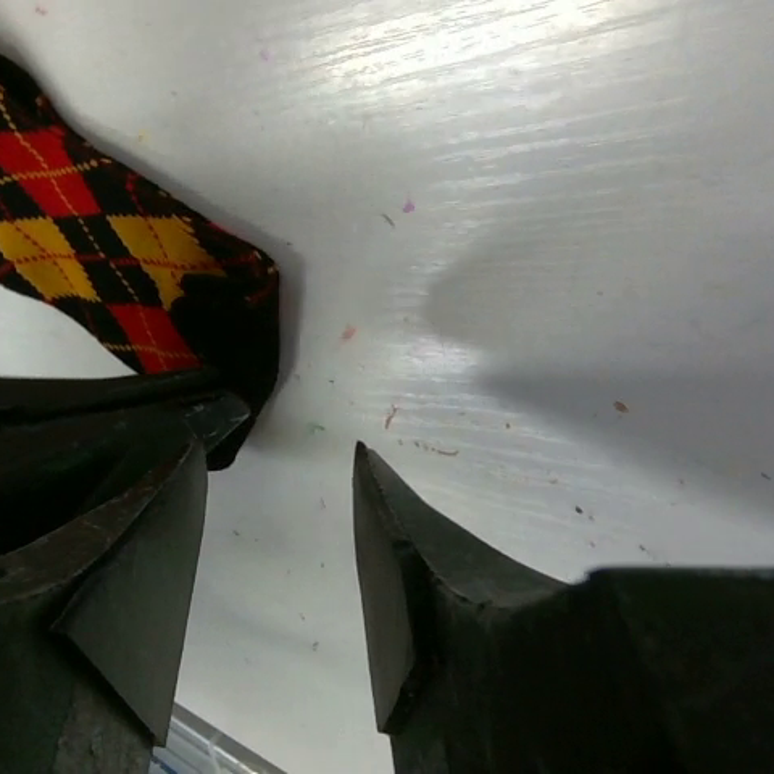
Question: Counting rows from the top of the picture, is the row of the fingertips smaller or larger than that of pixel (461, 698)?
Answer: smaller

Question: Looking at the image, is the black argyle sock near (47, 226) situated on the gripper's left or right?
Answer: left

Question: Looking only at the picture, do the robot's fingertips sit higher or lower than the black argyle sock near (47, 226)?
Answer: lower

